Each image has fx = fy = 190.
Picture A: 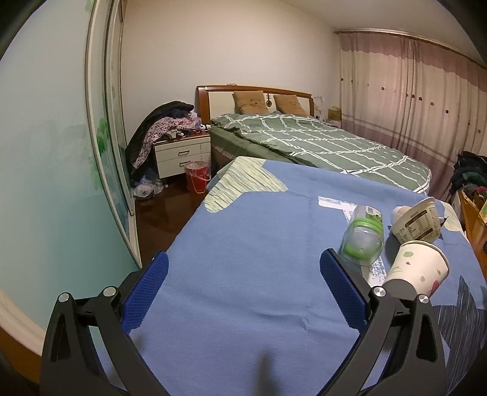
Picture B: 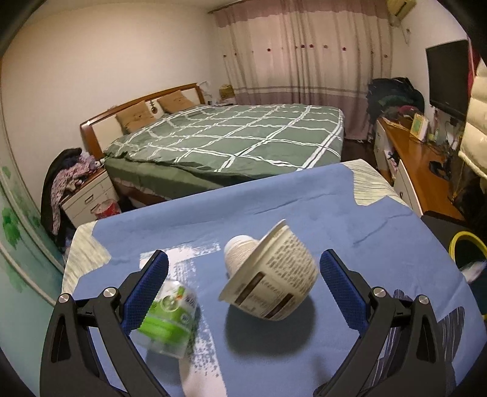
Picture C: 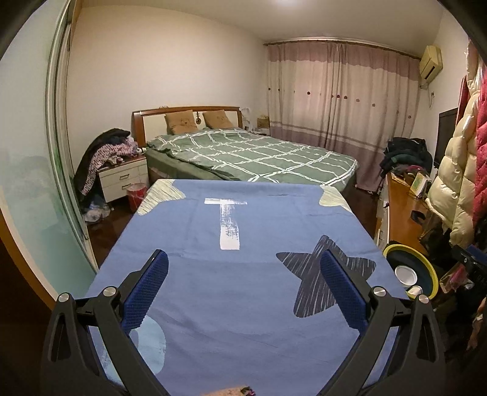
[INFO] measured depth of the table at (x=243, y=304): 0.25 meters
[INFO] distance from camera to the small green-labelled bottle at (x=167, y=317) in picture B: 0.13 meters
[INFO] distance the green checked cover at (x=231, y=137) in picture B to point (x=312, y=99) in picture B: 2.02 meters
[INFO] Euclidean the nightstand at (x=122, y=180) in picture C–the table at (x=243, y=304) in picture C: 1.98 meters
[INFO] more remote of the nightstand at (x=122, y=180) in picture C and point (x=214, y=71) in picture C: Point (x=214, y=71) in picture C
